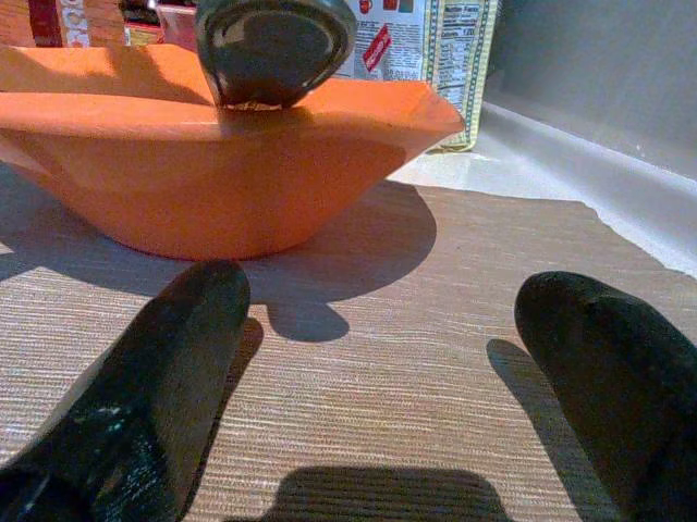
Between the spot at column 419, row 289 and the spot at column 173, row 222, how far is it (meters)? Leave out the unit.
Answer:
0.085
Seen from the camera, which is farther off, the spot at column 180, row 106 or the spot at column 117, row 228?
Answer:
spot at column 117, row 228
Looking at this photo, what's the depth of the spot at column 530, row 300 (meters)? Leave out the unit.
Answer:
0.100
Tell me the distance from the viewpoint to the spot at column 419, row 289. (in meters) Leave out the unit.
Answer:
0.158
